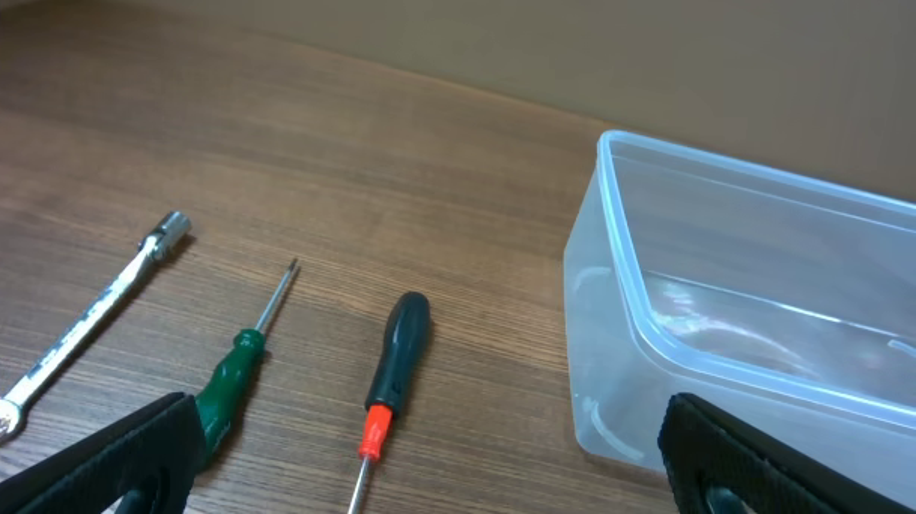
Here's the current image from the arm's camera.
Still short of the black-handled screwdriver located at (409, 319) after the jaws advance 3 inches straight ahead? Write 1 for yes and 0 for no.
1
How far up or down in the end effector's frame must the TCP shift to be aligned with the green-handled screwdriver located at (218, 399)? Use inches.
down 3.4 inches
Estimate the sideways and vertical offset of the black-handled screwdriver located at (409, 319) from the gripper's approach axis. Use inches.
left 0.5 inches; down 3.3 inches
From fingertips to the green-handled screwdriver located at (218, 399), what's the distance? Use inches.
6.3 inches
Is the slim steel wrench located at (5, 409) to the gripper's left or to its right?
left
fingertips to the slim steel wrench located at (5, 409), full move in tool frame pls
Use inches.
left 7.2 inches; down 3.2 inches; forward 3.2 inches
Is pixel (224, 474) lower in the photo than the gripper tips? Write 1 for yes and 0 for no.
1
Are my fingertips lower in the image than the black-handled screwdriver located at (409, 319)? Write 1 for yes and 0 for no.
1
